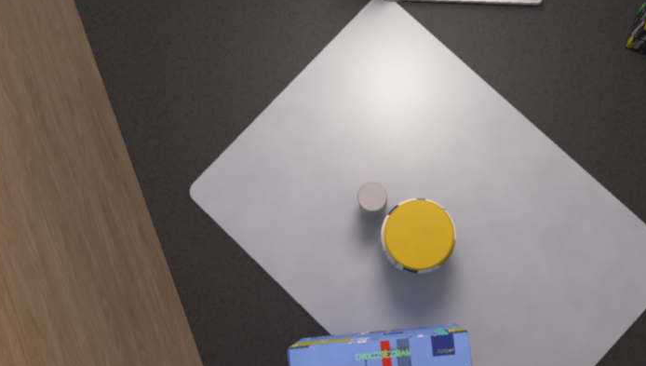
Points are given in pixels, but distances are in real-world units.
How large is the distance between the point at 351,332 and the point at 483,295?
0.174 metres

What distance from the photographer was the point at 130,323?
6.080ft

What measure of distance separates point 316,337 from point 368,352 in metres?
0.153

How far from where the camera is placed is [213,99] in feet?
3.393

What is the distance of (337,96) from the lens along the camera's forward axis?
101.9cm

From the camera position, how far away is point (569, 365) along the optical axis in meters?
0.952

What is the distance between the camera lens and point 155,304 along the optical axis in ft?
6.083

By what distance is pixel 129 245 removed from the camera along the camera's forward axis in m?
1.877

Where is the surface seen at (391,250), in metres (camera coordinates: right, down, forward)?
(0.079, 0.077, 0.886)

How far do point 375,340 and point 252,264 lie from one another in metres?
0.236

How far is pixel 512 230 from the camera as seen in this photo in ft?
3.209

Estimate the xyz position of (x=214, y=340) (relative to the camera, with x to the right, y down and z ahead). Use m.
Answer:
(-0.139, 0.201, 0.994)

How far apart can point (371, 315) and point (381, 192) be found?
16.9 centimetres

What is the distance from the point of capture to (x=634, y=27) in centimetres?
98.4
